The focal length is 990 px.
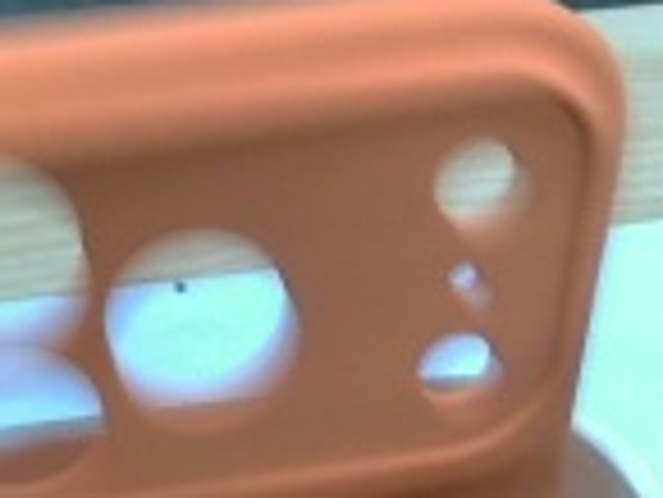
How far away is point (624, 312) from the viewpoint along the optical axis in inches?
10.29

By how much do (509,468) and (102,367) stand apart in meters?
0.05

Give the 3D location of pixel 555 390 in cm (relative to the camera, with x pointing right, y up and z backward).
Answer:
(2.3, -1.5, -10.9)

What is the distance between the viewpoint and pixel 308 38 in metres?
0.09

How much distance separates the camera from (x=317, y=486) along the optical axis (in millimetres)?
106

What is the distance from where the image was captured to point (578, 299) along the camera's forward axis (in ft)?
0.34

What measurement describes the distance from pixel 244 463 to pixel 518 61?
0.158ft

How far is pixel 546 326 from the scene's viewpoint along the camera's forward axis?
105 millimetres

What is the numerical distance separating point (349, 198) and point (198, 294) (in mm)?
164

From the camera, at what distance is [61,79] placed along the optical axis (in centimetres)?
7.9

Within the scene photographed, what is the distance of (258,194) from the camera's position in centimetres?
8.8

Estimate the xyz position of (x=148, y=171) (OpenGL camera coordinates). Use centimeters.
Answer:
(-1.6, 0.7, -8.4)

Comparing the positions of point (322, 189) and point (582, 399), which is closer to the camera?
point (322, 189)

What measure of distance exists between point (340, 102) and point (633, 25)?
29.7 cm

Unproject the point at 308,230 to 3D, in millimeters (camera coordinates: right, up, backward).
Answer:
(-2, 2, -92)

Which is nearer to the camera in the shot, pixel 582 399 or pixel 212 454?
pixel 212 454

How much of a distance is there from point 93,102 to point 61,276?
0.19 m

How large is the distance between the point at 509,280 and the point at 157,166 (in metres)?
0.04

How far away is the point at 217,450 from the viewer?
102mm

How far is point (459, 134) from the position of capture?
0.09 m
